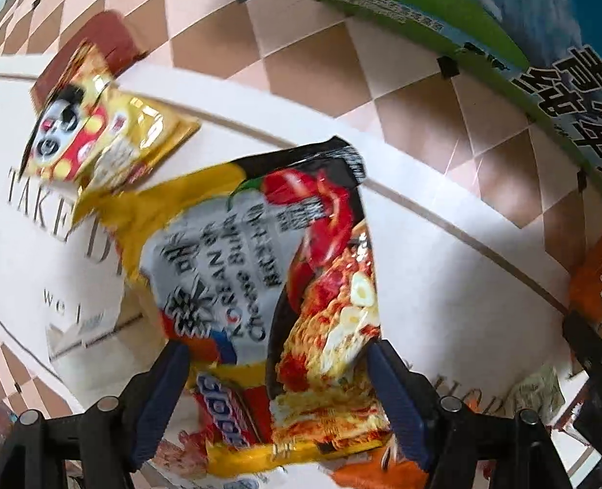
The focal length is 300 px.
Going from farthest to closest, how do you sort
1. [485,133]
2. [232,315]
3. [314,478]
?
[314,478]
[485,133]
[232,315]

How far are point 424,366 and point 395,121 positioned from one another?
12.2cm

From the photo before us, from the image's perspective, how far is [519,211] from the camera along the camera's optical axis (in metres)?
0.13

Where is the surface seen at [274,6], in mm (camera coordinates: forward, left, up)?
(117, 10, 123)

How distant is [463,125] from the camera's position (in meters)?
0.12

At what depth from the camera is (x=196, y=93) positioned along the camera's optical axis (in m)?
0.12

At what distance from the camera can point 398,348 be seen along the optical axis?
13.7 centimetres

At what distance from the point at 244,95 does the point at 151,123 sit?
4.6 cm

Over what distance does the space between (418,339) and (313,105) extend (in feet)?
0.40

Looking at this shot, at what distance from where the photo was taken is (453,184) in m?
0.13

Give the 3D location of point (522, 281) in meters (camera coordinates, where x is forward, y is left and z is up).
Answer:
(0.131, -0.124, -0.018)

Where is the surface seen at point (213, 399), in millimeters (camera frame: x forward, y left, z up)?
(103, 34, -61)

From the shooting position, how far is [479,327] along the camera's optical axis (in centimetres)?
13.5

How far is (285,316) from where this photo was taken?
0.10m

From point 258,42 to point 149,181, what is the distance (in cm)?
8.7

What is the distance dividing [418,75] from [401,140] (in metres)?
0.04

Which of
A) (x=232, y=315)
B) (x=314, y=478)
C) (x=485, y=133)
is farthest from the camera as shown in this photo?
(x=314, y=478)

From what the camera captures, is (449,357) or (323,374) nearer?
(323,374)

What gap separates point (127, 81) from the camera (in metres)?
0.12

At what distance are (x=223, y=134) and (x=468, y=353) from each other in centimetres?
16.8

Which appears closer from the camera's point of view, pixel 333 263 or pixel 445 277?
pixel 333 263

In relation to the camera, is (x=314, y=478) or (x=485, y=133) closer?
(x=485, y=133)

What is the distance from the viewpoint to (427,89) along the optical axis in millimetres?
121
